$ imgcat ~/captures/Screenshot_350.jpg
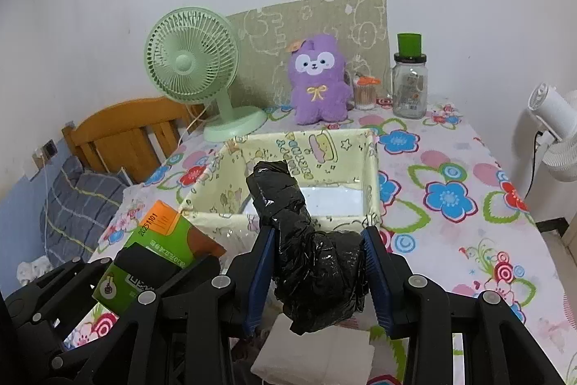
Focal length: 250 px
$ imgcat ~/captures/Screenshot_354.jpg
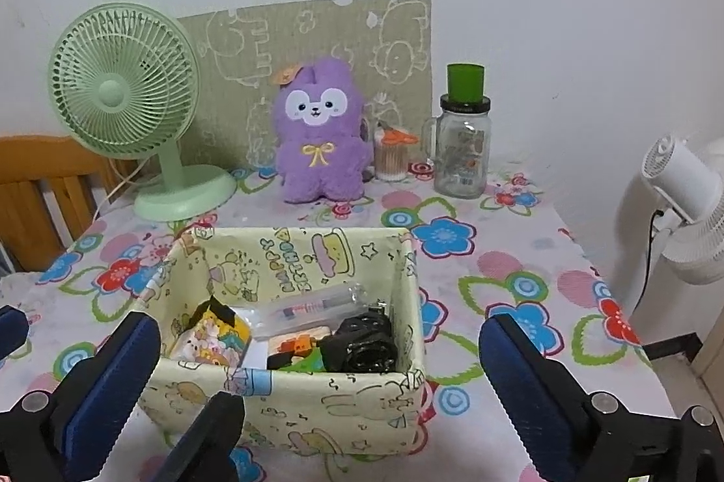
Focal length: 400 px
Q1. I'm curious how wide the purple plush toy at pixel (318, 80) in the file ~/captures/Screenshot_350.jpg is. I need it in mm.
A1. 121 mm

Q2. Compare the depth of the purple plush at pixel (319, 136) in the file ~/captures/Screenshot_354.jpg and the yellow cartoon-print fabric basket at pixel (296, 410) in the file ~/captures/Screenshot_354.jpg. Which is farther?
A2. the purple plush

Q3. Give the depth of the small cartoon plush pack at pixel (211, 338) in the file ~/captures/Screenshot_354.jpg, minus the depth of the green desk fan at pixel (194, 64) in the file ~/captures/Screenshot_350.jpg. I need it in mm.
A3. -120 mm

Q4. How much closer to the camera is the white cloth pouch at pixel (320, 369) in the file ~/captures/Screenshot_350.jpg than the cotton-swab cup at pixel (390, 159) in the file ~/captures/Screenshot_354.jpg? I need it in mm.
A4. 456 mm

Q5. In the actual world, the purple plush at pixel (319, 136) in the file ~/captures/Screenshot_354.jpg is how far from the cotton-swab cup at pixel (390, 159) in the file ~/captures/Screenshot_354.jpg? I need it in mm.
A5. 122 mm

